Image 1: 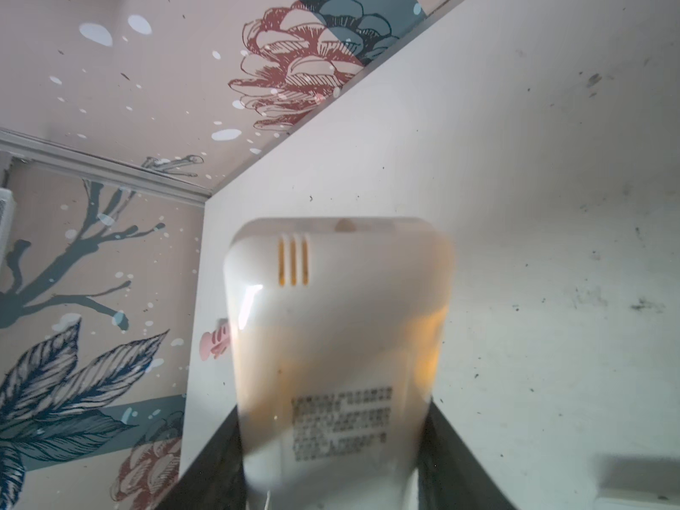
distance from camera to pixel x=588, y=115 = 0.174 metres
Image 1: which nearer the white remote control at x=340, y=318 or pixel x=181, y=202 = The white remote control at x=340, y=318
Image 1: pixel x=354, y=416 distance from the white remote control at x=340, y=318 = 0.027 metres
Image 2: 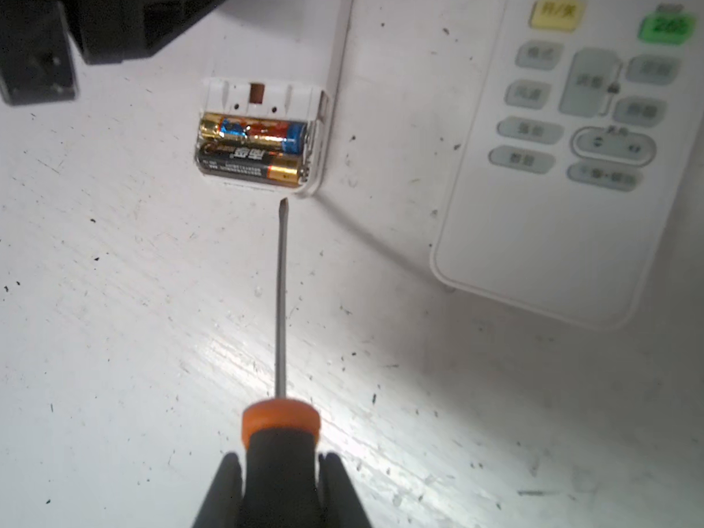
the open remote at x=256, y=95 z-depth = 0.137 metres
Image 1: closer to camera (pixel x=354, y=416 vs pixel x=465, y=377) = Pixel x=354, y=416
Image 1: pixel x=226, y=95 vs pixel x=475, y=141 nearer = Pixel x=475, y=141
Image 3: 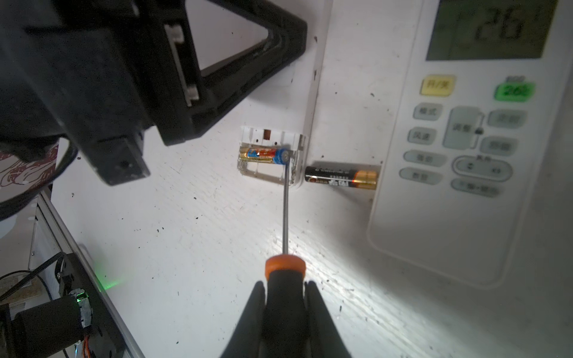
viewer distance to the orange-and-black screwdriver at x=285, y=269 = 0.085 metres
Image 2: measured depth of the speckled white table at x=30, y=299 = 0.182 metres
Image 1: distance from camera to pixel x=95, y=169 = 0.589 metres
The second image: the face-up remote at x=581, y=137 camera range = 0.120 metres
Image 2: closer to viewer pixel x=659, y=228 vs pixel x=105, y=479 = Pixel x=659, y=228
